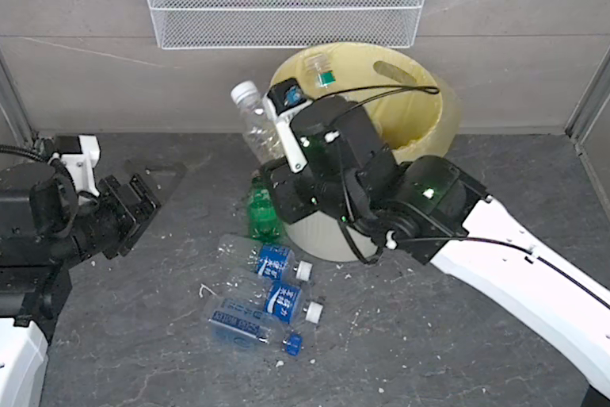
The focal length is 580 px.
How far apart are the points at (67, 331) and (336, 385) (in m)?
0.443
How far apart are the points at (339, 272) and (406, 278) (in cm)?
11.6
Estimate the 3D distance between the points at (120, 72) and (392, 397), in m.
0.769
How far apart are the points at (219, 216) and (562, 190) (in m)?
0.680
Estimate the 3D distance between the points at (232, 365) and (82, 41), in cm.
65.3
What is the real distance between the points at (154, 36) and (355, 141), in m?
0.557
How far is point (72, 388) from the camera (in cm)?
88.9
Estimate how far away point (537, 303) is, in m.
0.462
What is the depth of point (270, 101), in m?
0.613
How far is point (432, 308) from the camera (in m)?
0.974
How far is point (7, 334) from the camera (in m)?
0.489
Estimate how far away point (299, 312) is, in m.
0.922
